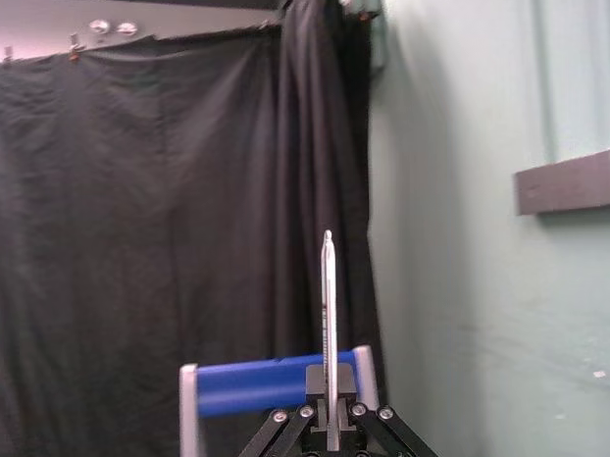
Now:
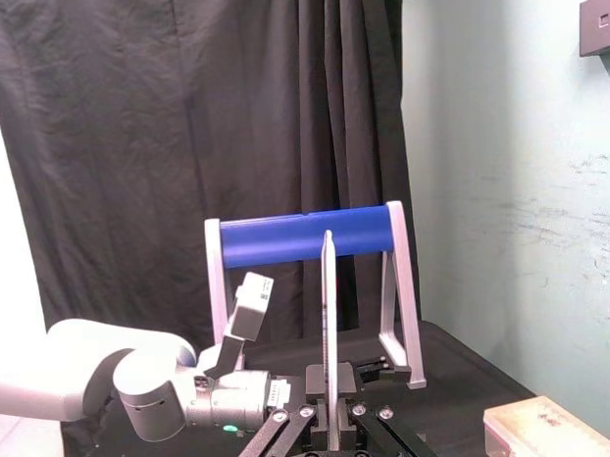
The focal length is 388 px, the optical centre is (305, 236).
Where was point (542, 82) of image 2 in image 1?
[491, 226]
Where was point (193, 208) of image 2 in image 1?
[167, 316]
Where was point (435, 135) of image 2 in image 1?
[402, 253]
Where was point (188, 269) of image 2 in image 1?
[157, 378]
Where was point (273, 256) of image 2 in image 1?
[248, 403]
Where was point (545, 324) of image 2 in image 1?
[512, 451]
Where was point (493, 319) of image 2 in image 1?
[463, 439]
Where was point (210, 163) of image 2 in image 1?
[187, 272]
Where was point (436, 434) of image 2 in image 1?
out of view
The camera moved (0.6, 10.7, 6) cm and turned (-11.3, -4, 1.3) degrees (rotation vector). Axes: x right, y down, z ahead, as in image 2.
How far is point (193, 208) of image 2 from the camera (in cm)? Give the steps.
Same point in image 1: (167, 316)
Lens distortion: small
With the camera's turn undone = (167, 316) rotated by (11.3, 4, -1.3) degrees = (200, 240)
Shift in y = 240 − 208 = 32 px
Pixels from centre = 240 − 236 = 4 px
Depth = (focal length × move down − pixels from centre × move ahead) ÷ shift = (388 × 10.7 − 4 × 6) ÷ 32 = (4151.6 − 24) ÷ 32 = 4127.6 ÷ 32 = 129.0 cm
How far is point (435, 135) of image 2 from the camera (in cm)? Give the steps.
Same point in image 1: (402, 253)
Lens distortion: small
With the camera's turn undone = (402, 253) rotated by (11.3, 4, -1.3) degrees = (432, 173)
Shift in y = 173 − 135 = 38 px
Pixels from centre = 173 − 236 = -63 px
Depth = (focal length × move down − pixels from centre × move ahead) ÷ shift = (388 × 10.7 − (-63) × 6) ÷ 38 = (4151.6 − (-378)) ÷ 38 = 4529.6 ÷ 38 = 119.2 cm
